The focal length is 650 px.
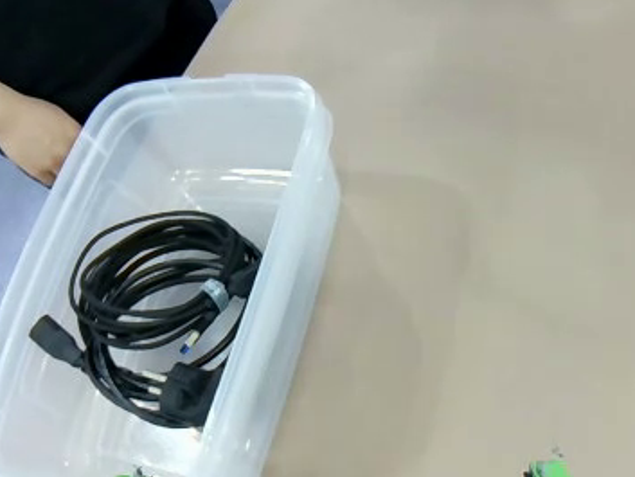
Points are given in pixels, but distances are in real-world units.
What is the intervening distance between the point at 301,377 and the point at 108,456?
0.174 meters

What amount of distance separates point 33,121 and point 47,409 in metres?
0.376

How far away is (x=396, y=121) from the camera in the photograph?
0.559 m

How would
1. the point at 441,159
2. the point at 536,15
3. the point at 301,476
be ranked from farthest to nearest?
the point at 536,15 → the point at 441,159 → the point at 301,476

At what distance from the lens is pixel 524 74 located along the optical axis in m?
0.540

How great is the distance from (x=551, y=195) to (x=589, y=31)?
0.601 ft

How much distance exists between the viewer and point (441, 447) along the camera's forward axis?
0.416 meters

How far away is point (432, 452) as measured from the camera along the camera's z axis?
0.416 metres

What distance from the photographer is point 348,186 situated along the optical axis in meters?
0.543

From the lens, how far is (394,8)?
629mm

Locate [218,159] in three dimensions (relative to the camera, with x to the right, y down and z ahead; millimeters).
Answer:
(-84, -68, 552)

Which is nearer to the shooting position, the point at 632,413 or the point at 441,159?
the point at 632,413

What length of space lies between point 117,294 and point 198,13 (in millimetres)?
522

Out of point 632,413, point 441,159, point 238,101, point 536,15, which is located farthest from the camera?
point 536,15

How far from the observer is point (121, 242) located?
1.641 ft

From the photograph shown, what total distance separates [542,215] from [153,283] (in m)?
0.305

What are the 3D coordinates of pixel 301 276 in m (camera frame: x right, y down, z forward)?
(-0.012, 0.027, 0.466)

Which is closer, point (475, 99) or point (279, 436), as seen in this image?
point (279, 436)

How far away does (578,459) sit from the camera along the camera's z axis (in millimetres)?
382

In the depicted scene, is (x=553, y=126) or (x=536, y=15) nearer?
(x=553, y=126)

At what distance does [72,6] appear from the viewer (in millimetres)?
718

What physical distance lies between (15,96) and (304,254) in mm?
458

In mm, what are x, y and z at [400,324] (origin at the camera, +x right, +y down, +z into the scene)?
(60, 62, 468)
